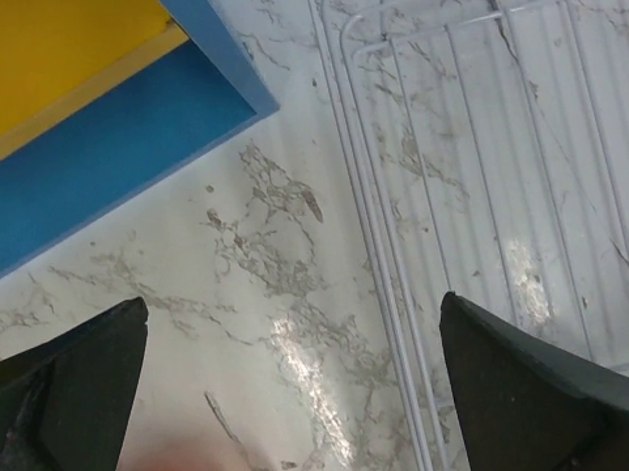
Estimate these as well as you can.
Operator: Can you tell how far point column 403, row 411 is from the camera? Use meters. A rough figure will do. Leave out the unit.
Robot: 0.29
Operator: How far does the camera sit from point column 225, row 457? Use meters. A rough figure will do. Leave out the unit.
Robot: 0.30
Operator: What's the length of the vector from point column 97, row 153 to point column 403, row 411? Use meters. A rough figure will do. Leave out the unit.
Robot: 0.23
Operator: Along the viewing direction, how far away is point column 423, row 249? Use meters. A rough figure will do. Leave out the unit.
Robot: 0.29
